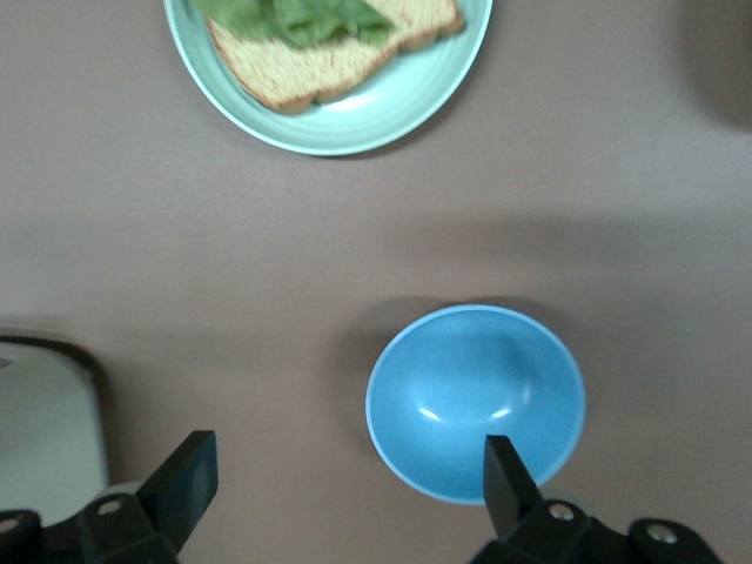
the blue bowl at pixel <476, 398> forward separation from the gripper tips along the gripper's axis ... 160 mm.
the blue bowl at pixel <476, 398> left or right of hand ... Right.
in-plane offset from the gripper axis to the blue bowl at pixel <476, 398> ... Right: 79 mm, down: 32 mm.
